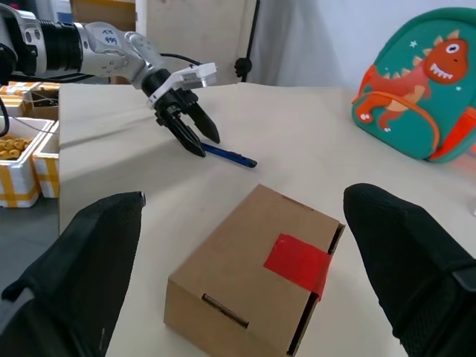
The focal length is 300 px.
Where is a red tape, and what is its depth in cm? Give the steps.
Pixel: (301, 263)
Edges: (272, 249), (326, 276)
Span in pixels = √((326 − 272)² + (276 − 249)²) = 60 px
True span ≈ 4.7 cm
Distance from the camera = focal length × true span / span in pixels = 300 × 4.7 / 60 = 23.5 cm
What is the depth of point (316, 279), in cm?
22.5
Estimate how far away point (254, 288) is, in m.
0.212
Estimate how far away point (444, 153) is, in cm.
58.8
